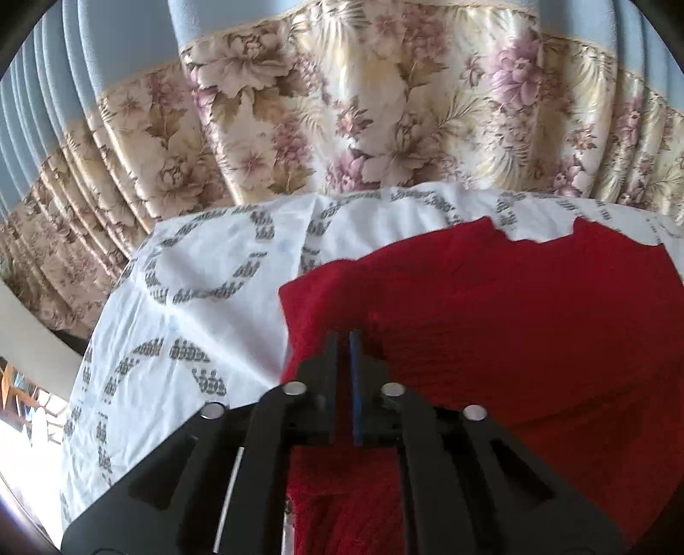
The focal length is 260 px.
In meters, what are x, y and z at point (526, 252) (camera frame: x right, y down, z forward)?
(0.161, -0.018, 0.188)

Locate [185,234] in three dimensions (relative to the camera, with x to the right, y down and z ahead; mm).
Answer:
(-201, -50, 296)

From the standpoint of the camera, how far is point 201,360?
0.582 feet

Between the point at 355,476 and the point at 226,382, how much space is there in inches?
4.53

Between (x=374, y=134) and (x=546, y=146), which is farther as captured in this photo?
(x=546, y=146)

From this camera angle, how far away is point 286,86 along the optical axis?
1.179 feet

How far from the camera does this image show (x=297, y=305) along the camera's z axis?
0.551 ft

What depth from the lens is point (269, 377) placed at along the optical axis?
16.0 cm

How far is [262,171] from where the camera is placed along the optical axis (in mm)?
444

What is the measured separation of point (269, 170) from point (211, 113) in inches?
6.25

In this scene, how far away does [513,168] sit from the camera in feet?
1.041

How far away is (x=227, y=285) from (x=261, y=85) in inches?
13.46

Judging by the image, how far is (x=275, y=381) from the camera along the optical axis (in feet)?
0.517

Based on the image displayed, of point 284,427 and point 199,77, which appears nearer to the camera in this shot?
point 284,427

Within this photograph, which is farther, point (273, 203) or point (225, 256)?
point (273, 203)

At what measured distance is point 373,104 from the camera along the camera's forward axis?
289 millimetres

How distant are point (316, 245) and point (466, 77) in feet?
1.104
